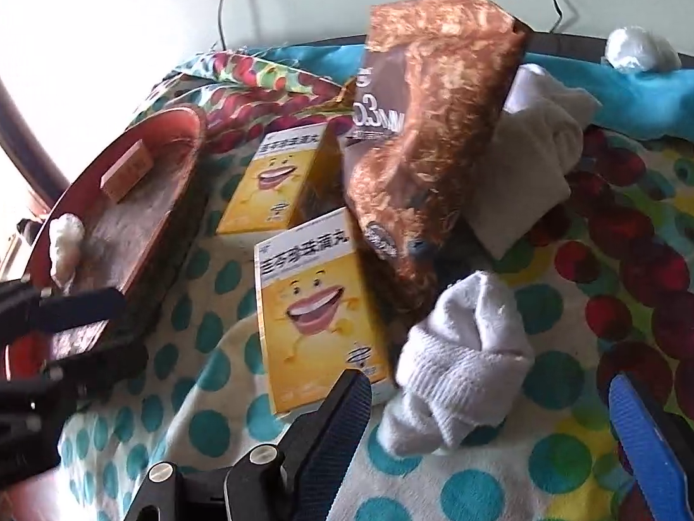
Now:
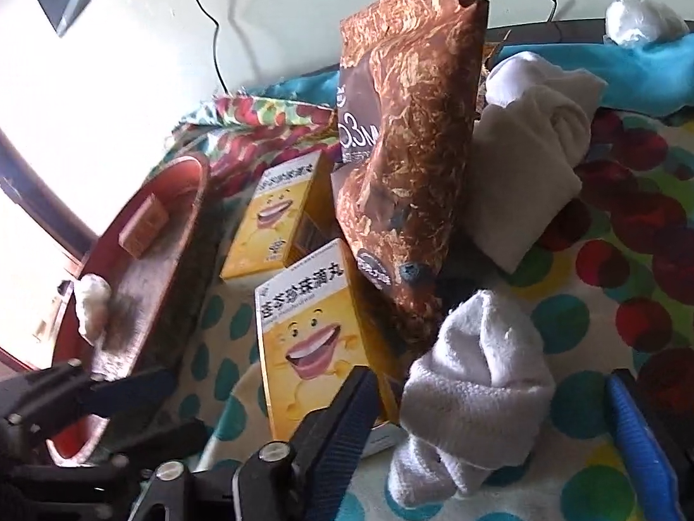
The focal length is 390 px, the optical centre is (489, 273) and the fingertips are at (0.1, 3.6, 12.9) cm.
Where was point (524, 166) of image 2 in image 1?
[524, 169]
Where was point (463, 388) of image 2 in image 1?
[460, 351]
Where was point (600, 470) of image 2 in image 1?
[563, 437]
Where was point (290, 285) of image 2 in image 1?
[293, 245]
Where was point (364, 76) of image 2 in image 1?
[397, 66]
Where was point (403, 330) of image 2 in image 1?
[397, 300]
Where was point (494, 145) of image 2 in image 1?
[501, 146]
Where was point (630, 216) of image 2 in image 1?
[605, 224]
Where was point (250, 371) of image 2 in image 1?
[238, 326]
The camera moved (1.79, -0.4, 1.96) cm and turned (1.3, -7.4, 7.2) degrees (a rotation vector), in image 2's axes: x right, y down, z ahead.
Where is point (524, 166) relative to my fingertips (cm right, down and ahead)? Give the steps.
Same point in image 1: (524, 169)
Lens distortion: small
With the camera's turn undone = (524, 169) rotated by (-1.3, 7.4, -7.2) degrees = (562, 170)
Parallax in x = 562 - 524 = 38 px
Pixels from centre = 562 - 489 = 73 px
Depth = (focal length * move right - pixels from centre * move ahead) / parallax = (390 * 1.79 - 73 * 1.96) / 38 = (698.1 - 143.08) / 38 = 555.02 / 38 = 14.6 cm
Right of the camera = (x - centre x) * depth / focal length = (524 - 489) * 14.6 / 390 = 1.3 cm
Down from the camera = (y - centre y) * depth / focal length = (166 - 273) * 14.6 / 390 = -4.0 cm
From the fingertips = (right, down, depth) - fingertips = (1.3, -4.0, 14.6) - (0.1, 3.6, 12.9) = (1.2, -7.6, 1.7) cm
Between the fingers? no
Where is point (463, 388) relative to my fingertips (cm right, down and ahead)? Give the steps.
Same point in image 1: (460, 351)
Lens distortion: small
With the camera's turn undone = (460, 351) rotated by (-1.3, 7.4, -7.2) degrees = (521, 360)
Parallax in x = 521 - 463 = 58 px
Pixels from centre = 521 - 489 = 32 px
Depth = (focal length * move right - pixels from centre * move ahead) / parallax = (390 * 1.79 - 32 * 1.96) / 58 = (698.1 - 62.72) / 58 = 635.38 / 58 = 11.0 cm
Right of the camera = (x - centre x) * depth / focal length = (463 - 489) * 11.0 / 390 = -0.7 cm
Down from the camera = (y - centre y) * depth / focal length = (388 - 273) * 11.0 / 390 = 3.2 cm
From the fingertips = (right, down, depth) - fingertips = (-0.7, 3.2, 11.0) - (0.1, 3.6, 12.9) = (-0.8, -0.4, -1.9) cm
Between the fingers? yes
